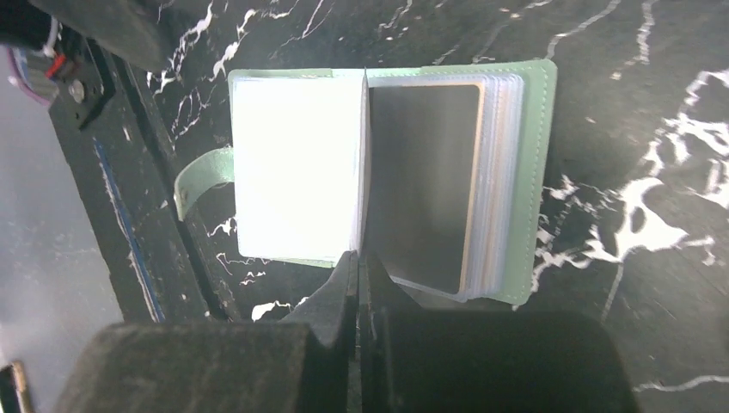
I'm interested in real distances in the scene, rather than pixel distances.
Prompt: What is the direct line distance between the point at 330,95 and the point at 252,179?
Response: 5.7 centimetres

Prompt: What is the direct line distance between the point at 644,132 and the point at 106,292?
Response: 43.6 centimetres

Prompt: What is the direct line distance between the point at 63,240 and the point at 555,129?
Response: 48.0 centimetres

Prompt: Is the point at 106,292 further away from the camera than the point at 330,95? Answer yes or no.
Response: Yes

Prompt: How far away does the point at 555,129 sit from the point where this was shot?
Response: 15.4 centimetres

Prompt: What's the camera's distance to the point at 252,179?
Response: 18.5 centimetres

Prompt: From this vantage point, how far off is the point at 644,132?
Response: 13.9 centimetres

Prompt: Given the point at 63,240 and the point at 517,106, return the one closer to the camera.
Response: The point at 517,106

